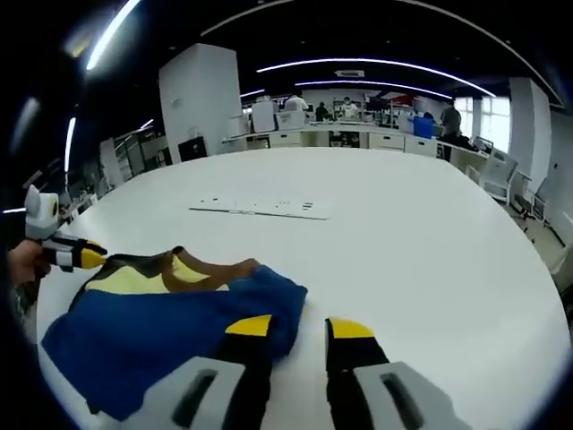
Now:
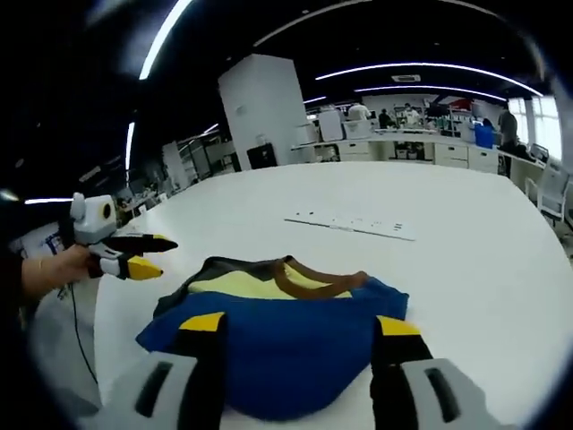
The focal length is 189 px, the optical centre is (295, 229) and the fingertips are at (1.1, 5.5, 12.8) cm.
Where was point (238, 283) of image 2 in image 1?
[124, 281]
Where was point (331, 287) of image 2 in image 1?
[210, 279]
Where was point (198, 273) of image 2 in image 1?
[97, 273]
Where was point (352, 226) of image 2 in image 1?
[255, 209]
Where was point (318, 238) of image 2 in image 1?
[218, 225]
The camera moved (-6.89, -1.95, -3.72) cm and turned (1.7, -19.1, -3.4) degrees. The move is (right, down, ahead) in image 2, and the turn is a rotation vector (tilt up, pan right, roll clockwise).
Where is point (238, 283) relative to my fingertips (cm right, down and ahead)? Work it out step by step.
Match in image 1: (124, 281)
Lens distortion: too large to triangulate
Estimated depth ≈ 24.5 cm
Right of the camera ≈ -7.9 cm
Down from the camera ≈ 7.5 cm
From the fingertips = (right, down, depth) - fingertips = (-7.9, 7.5, 24.5) - (1.1, 5.5, 12.8) = (-9.0, 2.0, 11.7) cm
Would the fingertips close on that exact spot? no
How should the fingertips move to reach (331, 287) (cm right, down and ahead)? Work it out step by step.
Match in image 1: (210, 279)
Lens distortion: too large to triangulate
Estimated depth ≈ 22.5 cm
Right of the camera ≈ 4.5 cm
Down from the camera ≈ 7.2 cm
From the fingertips = (right, down, depth) - fingertips = (4.5, 7.2, 22.5) - (1.1, 5.5, 12.8) = (3.4, 1.7, 9.7) cm
Would the fingertips close on that exact spot? no
